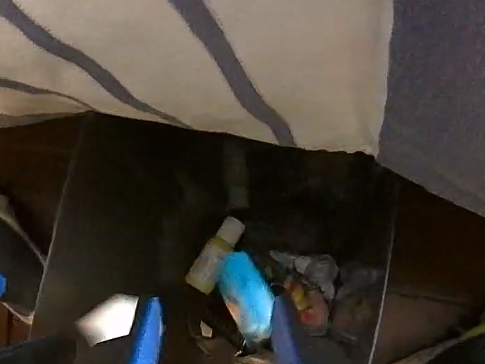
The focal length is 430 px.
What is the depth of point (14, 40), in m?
0.117
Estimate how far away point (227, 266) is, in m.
0.412
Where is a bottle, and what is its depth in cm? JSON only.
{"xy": [202, 275], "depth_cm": 42.6}
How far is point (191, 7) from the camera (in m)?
0.088
